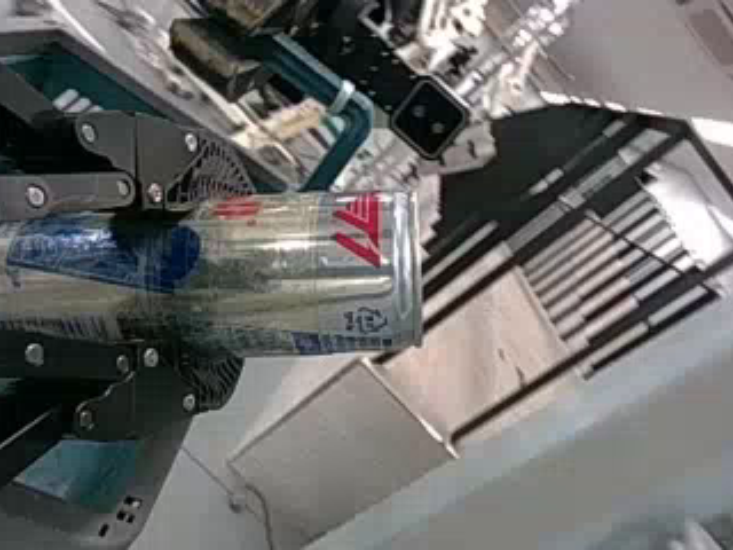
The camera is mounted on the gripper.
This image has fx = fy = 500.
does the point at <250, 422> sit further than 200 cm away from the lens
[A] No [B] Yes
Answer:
[A]
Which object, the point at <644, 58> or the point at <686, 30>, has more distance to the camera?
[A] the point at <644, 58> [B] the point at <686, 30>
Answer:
[A]
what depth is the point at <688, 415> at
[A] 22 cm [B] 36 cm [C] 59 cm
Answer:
[A]
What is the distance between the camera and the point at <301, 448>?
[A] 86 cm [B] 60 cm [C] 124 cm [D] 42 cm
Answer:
[C]
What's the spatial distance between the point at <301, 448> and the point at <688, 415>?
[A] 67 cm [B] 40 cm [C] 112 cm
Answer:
[C]
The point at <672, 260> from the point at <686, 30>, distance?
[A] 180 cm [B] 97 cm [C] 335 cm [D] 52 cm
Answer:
[A]
